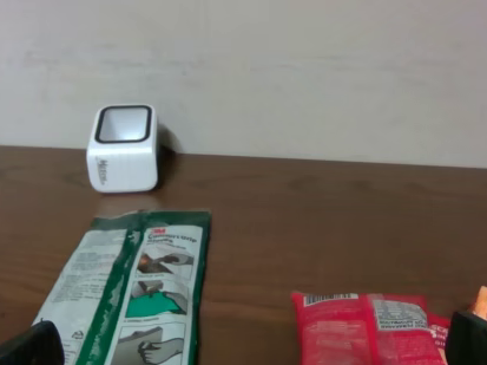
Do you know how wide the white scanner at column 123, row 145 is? 86 millimeters
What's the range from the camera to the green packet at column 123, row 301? 320 millimeters
